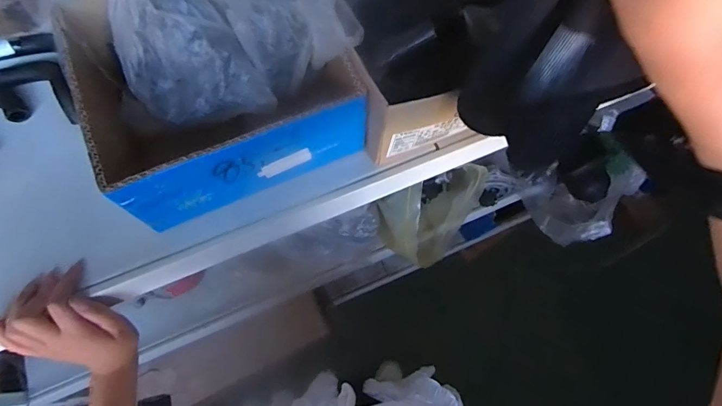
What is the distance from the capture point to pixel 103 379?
0.414m

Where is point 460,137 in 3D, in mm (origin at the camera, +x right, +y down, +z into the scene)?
(111, -74, 457)

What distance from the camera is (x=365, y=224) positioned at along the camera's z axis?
0.690 meters

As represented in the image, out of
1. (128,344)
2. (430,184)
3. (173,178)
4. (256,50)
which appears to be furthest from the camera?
(430,184)

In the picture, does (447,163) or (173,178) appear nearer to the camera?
(173,178)

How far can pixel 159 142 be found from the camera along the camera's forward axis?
1.490 feet

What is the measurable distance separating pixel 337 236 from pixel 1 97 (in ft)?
1.544

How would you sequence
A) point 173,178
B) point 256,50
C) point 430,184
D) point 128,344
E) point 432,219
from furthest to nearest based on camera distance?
point 432,219, point 430,184, point 128,344, point 256,50, point 173,178

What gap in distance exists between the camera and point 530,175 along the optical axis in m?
0.790

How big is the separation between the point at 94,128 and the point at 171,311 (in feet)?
1.314

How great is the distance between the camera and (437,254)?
779 millimetres

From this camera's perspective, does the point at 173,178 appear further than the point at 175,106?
No

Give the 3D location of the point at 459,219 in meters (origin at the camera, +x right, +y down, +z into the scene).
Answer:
(0.182, 0.031, 0.756)

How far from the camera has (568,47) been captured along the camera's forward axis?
234 mm

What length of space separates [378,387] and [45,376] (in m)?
0.568

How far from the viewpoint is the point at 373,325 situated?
1105 millimetres

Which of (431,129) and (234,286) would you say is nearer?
(431,129)

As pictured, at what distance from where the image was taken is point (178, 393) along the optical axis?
0.805 metres

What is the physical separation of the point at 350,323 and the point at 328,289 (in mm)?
109

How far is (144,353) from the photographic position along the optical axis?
26.59 inches

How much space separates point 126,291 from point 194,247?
3.06 inches

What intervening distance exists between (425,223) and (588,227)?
28.3 cm

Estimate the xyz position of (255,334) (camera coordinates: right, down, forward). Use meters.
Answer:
(-0.224, 0.279, 0.869)
